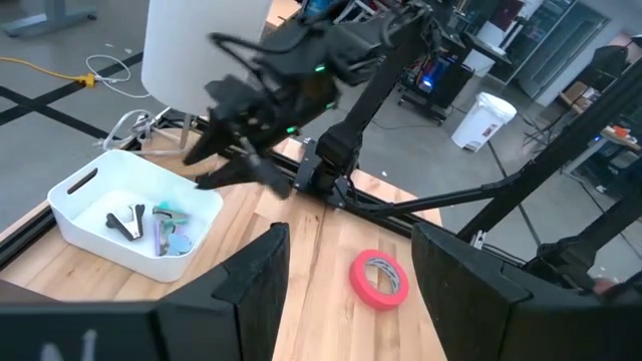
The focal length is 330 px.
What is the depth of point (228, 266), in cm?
7.4
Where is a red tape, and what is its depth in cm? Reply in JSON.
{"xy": [382, 301], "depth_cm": 58.3}
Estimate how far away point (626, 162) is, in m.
4.514
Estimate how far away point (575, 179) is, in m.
4.777
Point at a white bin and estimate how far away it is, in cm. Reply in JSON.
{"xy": [130, 181], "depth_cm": 52.8}
